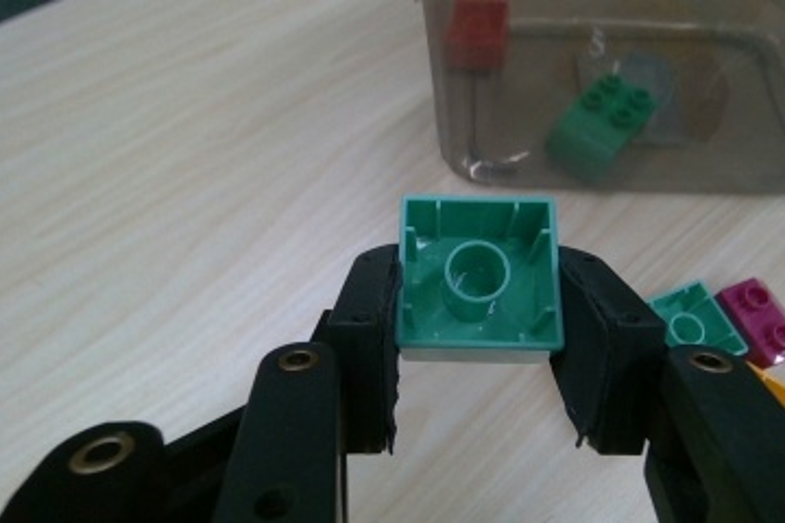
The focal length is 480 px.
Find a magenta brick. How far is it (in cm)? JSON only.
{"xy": [773, 334], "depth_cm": 16.8}
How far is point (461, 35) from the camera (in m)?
0.266
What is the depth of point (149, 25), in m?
0.301
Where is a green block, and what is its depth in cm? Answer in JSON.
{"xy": [480, 301], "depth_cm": 9.5}
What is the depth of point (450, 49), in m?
0.273
